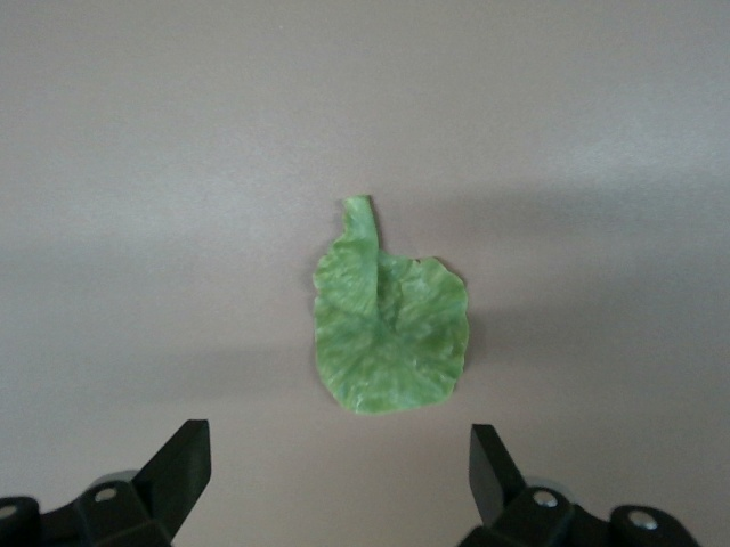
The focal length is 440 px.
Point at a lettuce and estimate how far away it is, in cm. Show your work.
Location: (390, 329)
Endpoints: (314, 306), (468, 300)
Size in pixels = √((468 - 314)² + (306 - 300)²) = 154 px
Real size ≈ 10.2 cm
Distance = focal length · real size / size in pixels = 440 · 10.2 / 154 = 29.1 cm
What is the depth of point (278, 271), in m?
0.30
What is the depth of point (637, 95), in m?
0.27
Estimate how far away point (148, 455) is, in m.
0.33
